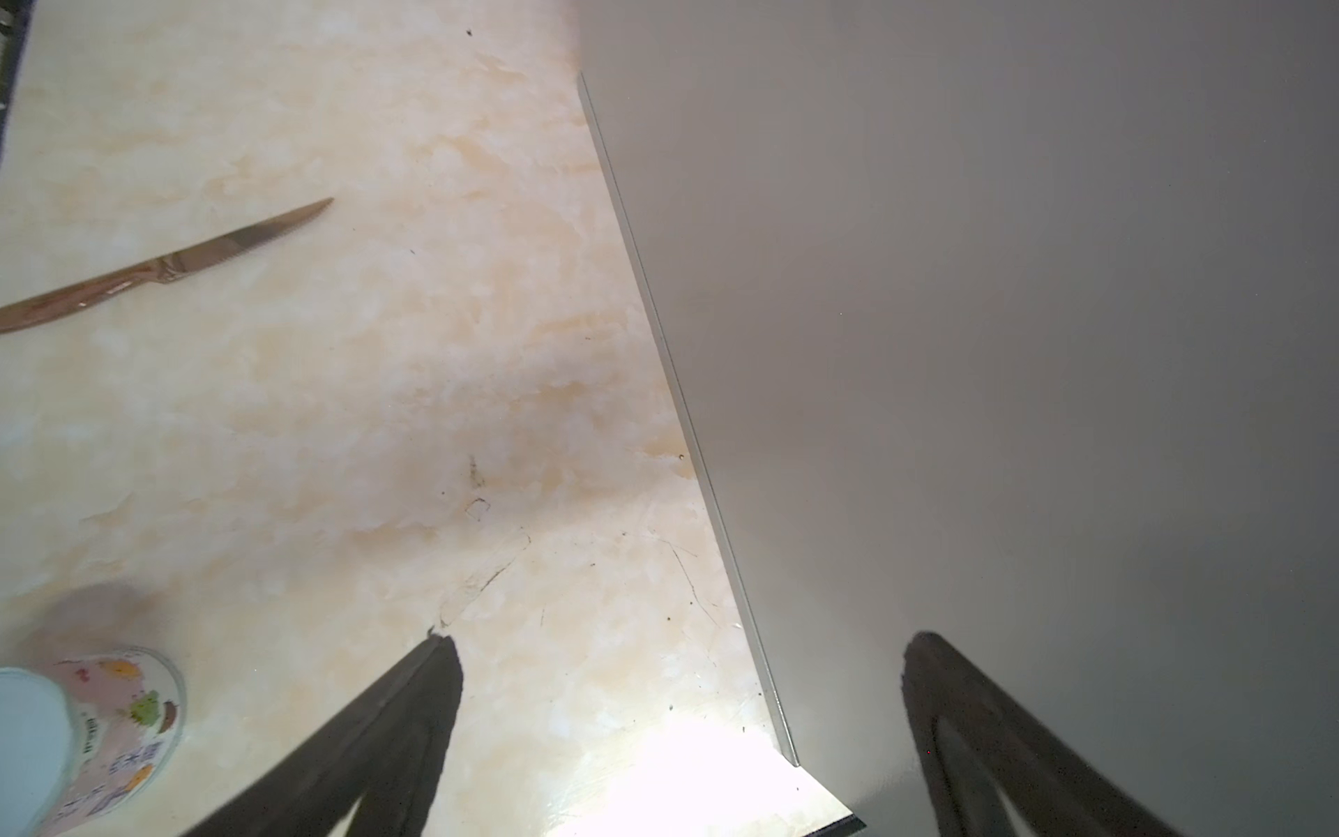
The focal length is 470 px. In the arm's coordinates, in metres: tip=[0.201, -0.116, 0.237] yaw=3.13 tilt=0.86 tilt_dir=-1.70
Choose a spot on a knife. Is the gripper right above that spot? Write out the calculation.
Knife: pixel (183, 263)
Where the gripper would land: (622, 622)
Gap right in the picture ~ -0.317 m
Gap up in the picture ~ 0.217 m
Picture right, in the arm's axes = (cos(yaw), sin(yaw)) = (cos(3.13), sin(3.13)) = (-1.000, 0.012)
Picture up, in the arm's axes = (-sin(yaw), cos(yaw)) = (-0.012, -1.000)
Move = gap right * picture right + gap up * picture up = -0.317 * (-1.000, 0.012) + 0.217 * (-0.012, -1.000) = (0.314, -0.221) m
Target = tip + move = (0.201, -0.116) + (0.314, -0.221) = (0.515, -0.337) m
Length of the move = sqrt(0.314**2 + (-0.221)**2) = 0.384 m
Lined up (within 0.02 m)? 0.384 >= 0.02, so no
